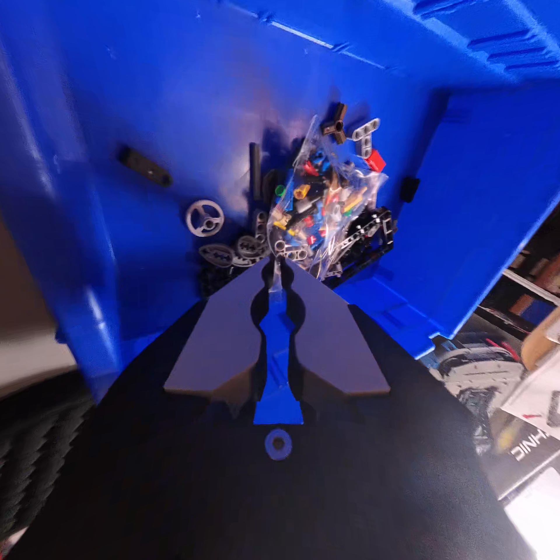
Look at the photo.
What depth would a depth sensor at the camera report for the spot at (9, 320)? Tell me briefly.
Approximately 0.128 meters.
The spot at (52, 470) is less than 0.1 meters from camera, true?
Nope
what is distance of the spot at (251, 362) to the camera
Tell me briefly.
Around 0.071 meters.
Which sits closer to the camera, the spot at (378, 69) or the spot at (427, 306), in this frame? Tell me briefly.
The spot at (378, 69) is nearer.
